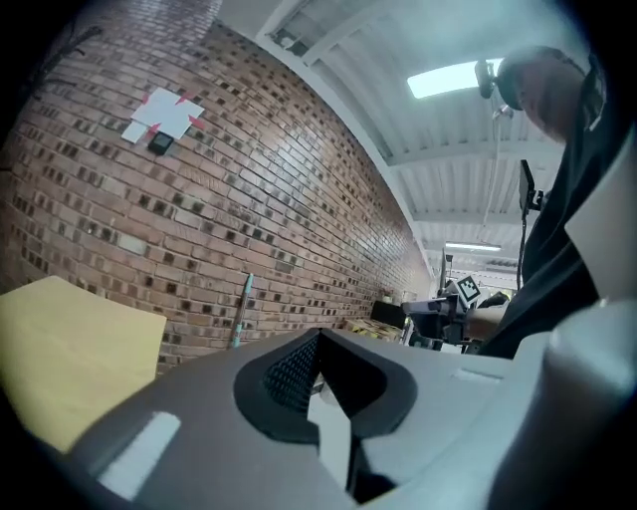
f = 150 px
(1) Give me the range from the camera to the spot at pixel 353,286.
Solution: 139 cm
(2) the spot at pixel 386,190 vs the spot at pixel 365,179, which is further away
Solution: the spot at pixel 386,190
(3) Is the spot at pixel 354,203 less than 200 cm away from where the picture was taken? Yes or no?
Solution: yes
